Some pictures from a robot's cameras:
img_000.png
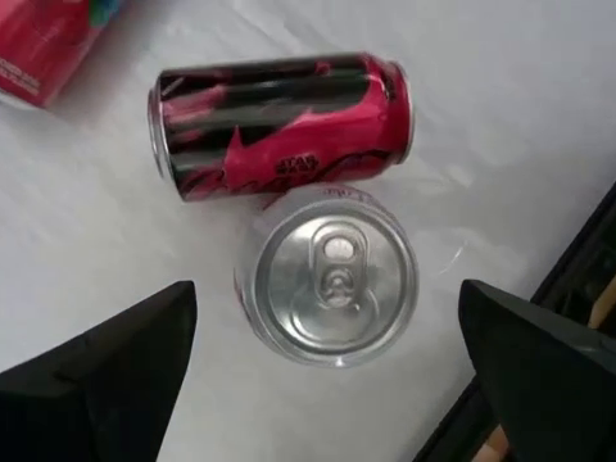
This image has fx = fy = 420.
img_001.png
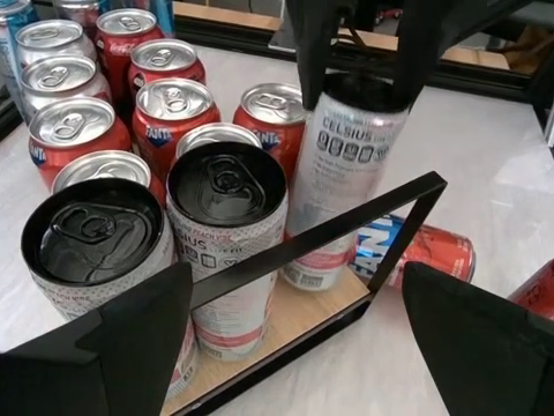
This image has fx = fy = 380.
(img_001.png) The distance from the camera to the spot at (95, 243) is 14 cm.
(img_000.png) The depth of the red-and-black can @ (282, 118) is 18 cm.
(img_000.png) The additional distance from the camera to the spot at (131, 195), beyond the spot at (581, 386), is 17 cm.
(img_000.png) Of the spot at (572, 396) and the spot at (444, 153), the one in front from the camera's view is the spot at (572, 396).
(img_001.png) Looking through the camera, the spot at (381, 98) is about 20 cm away.
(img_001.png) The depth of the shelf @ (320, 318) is 29 cm.
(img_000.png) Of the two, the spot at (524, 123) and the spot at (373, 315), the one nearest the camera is the spot at (373, 315).
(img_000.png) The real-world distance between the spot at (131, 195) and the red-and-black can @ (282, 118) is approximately 11 cm.
